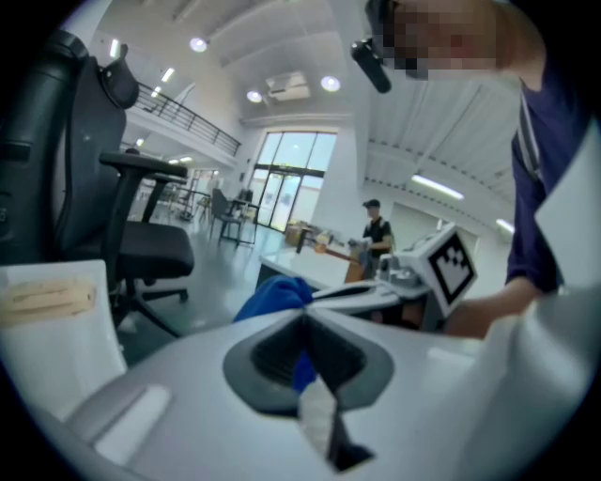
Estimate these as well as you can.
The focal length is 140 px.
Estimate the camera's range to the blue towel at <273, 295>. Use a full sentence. The blue towel at <273, 295> lies at roughly 0.12 meters from the camera.
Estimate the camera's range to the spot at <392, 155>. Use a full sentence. The spot at <392, 155> lies at roughly 2.04 meters from the camera.
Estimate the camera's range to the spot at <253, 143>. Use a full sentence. The spot at <253, 143> lies at roughly 4.93 meters from the camera.
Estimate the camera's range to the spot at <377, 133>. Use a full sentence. The spot at <377, 133> lies at roughly 1.89 meters from the camera.
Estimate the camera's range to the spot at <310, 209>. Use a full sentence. The spot at <310, 209> lies at roughly 4.49 meters from the camera.
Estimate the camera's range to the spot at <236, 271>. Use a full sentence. The spot at <236, 271> lies at roughly 1.32 meters from the camera.
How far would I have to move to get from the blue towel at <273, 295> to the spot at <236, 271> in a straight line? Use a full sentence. Going straight from the blue towel at <273, 295> to the spot at <236, 271> covers 1.38 meters.
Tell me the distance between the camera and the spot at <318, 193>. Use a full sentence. The range from the camera to the spot at <318, 193> is 4.39 meters.
